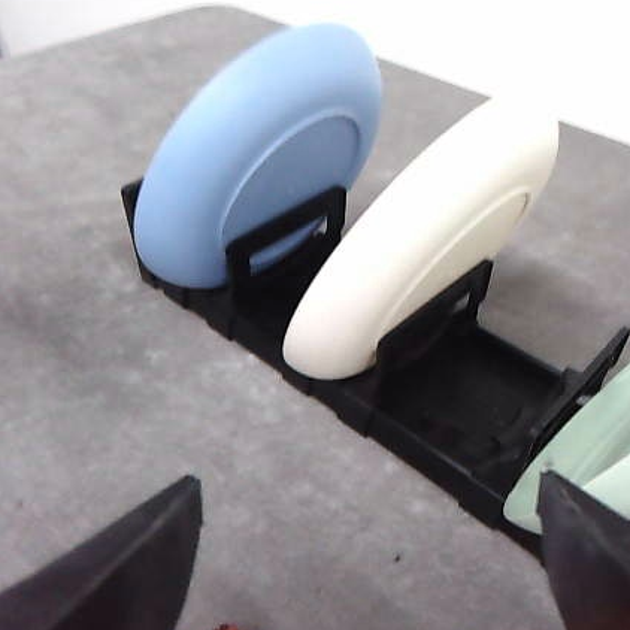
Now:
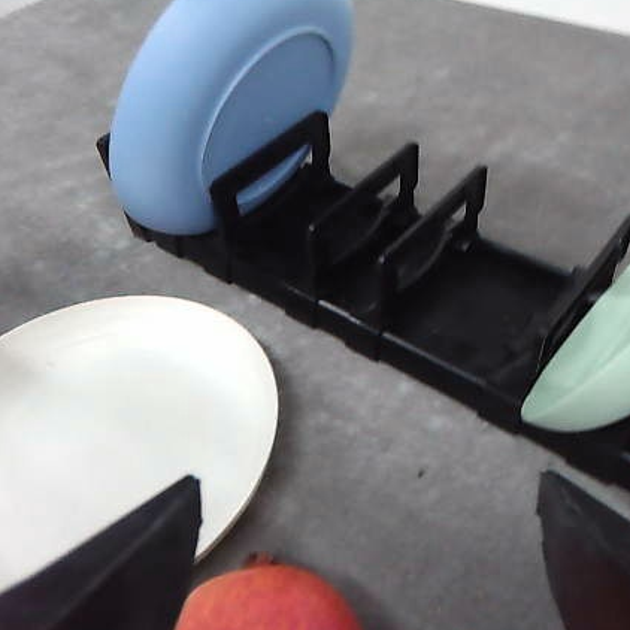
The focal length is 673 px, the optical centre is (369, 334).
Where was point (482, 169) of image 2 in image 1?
[489, 264]
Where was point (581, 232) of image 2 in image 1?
[575, 332]
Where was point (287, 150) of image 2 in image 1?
[304, 219]
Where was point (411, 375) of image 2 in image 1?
[398, 455]
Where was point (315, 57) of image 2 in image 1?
[343, 138]
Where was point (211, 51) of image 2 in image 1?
[248, 127]
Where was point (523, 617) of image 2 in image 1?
out of view
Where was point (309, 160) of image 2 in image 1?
[323, 230]
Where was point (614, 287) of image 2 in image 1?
[603, 392]
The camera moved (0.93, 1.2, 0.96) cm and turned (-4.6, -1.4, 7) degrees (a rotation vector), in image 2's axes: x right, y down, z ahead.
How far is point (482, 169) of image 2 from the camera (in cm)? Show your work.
In image 1: (489, 264)
Lens distortion: small
Without the rotation = (489, 264) rotated by (4.6, 1.4, -7) degrees = (495, 193)
Shift in y = 193 − 169 = 24 px
Pixels from centre = 193 − 334 = -141 px
Depth = (focal length × move down − pixels from centre × move ahead) ÷ shift = (673 × 1.2 − (-141) × 0.96) ÷ 24 = (807.6 − (-135.36)) ÷ 24 = 942.96 ÷ 24 = 39.3 cm
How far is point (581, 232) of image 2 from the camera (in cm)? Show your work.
In image 1: (575, 332)
Lens distortion: small
Without the rotation = (575, 332) rotated by (4.6, 1.4, -7) degrees = (589, 251)
Shift in y = 251 − 232 = 19 px
Pixels from centre = 251 − 334 = -83 px
Depth = (focal length × move down − pixels from centre × move ahead) ÷ shift = (673 × 1.2 − (-83) × 0.96) ÷ 19 = (807.6 − (-79.68)) ÷ 19 = 887.28 ÷ 19 = 46.7 cm
